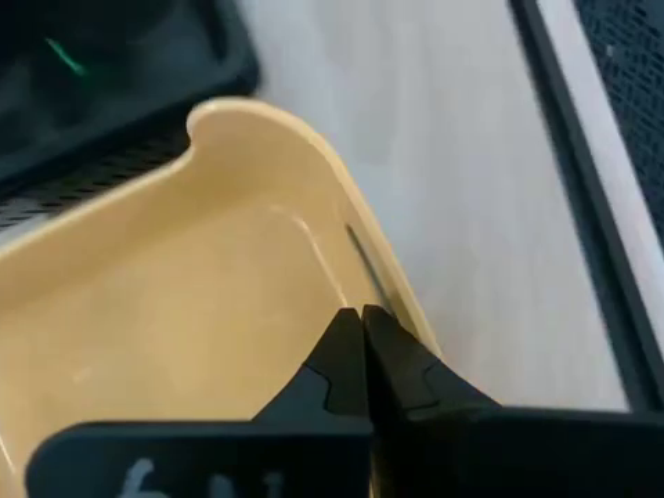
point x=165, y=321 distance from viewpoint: 155 millimetres.
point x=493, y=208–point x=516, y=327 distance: 45 millimetres.
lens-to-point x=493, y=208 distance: 171 millimetres.
